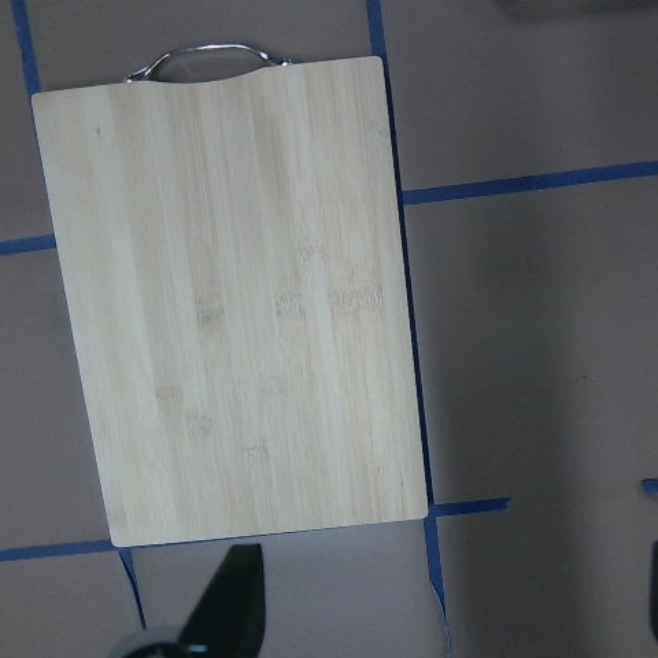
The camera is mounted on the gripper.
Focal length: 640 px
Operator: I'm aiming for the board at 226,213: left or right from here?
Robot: left
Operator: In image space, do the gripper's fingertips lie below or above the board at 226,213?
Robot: below
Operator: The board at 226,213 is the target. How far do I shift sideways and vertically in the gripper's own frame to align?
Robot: 5.4 in to the left / 4.2 in up
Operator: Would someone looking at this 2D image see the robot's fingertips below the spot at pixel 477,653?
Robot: no
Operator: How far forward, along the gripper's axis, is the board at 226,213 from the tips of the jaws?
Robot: 11.7 in
